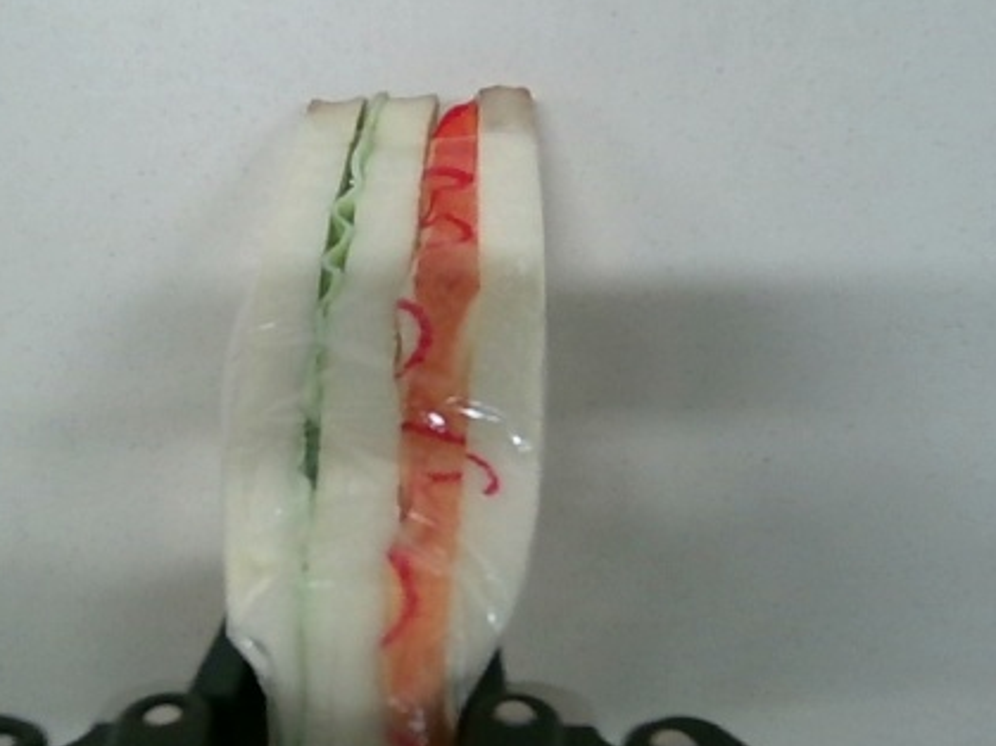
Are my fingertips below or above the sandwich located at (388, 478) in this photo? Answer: Below.
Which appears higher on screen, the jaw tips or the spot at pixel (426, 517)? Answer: The spot at pixel (426, 517).
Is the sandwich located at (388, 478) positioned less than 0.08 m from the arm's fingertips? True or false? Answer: True.
